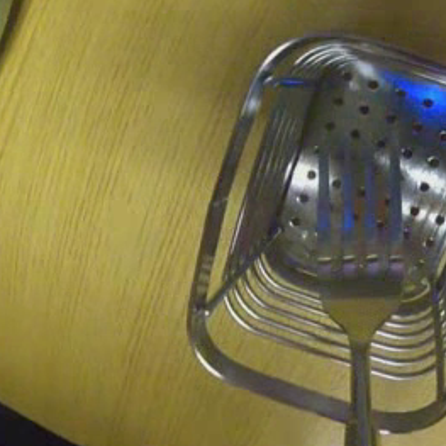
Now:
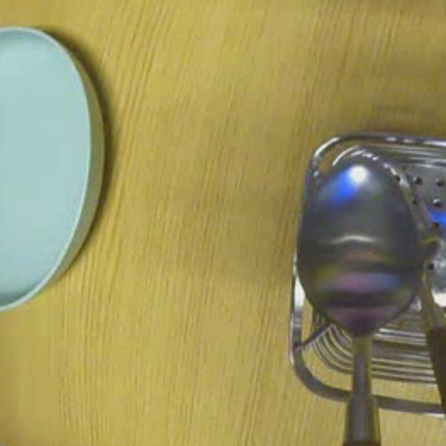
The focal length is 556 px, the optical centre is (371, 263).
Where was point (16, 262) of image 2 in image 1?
out of view
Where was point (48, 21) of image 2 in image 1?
out of view
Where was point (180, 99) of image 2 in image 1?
out of view
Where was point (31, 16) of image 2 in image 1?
out of view
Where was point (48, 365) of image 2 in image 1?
out of view
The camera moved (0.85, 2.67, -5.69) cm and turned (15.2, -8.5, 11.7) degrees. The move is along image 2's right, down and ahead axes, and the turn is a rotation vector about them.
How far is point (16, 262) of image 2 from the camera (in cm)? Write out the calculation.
Same point in image 1: out of view, so can't triangulate
Depth by eye ≈ 32.0 cm
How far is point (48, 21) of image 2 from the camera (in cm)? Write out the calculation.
Same point in image 1: out of view, so can't triangulate
Depth by eye ≈ 30.6 cm
